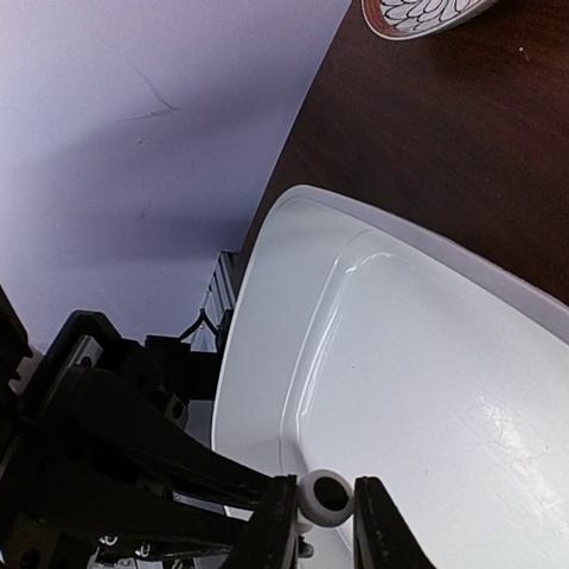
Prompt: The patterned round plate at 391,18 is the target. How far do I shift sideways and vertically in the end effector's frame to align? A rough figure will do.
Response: Right 6 centimeters / up 17 centimeters.

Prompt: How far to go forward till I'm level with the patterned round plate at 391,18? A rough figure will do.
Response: Around 28 centimeters.

